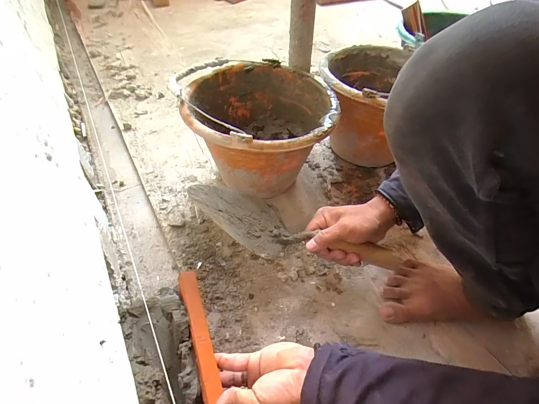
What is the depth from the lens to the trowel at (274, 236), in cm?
40.5
